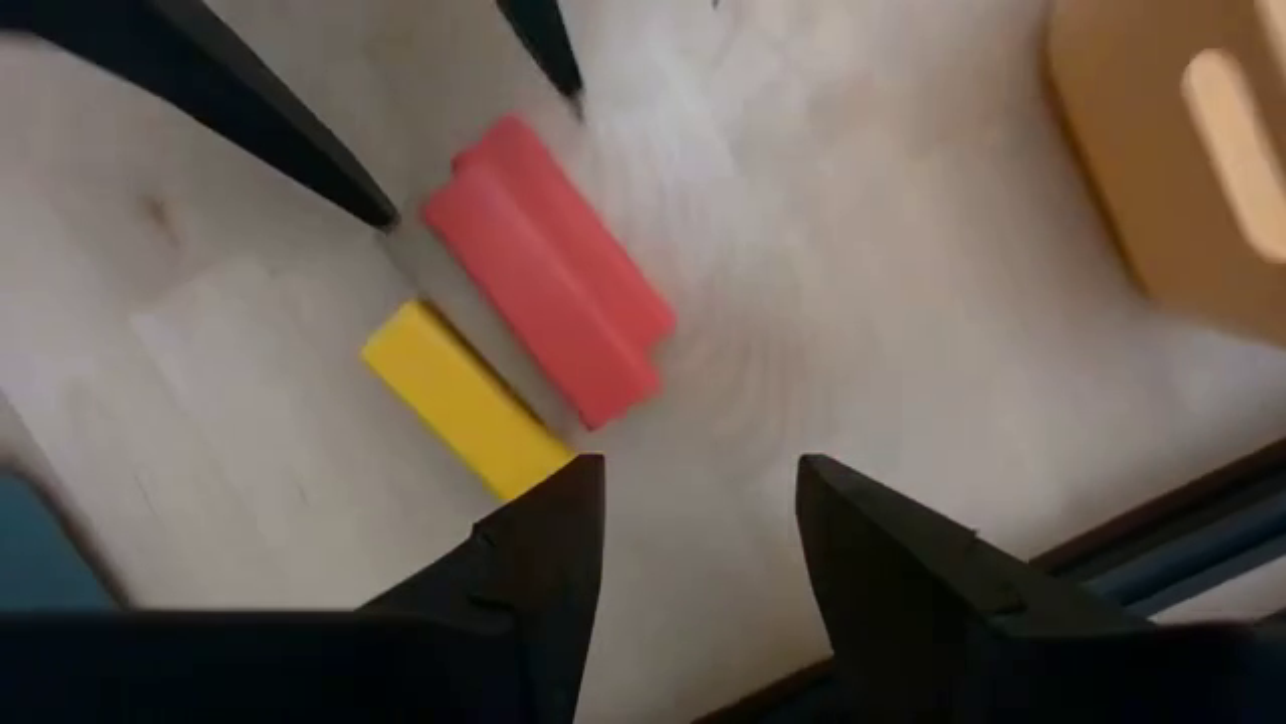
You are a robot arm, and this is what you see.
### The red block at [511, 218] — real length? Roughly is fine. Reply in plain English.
Looks like 8cm.

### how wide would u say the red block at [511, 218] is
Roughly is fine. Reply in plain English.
My estimate is 4cm.

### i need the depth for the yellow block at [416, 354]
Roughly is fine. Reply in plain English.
I'd estimate 18cm.

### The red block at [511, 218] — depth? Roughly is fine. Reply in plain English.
The camera is 17cm from the red block at [511, 218].

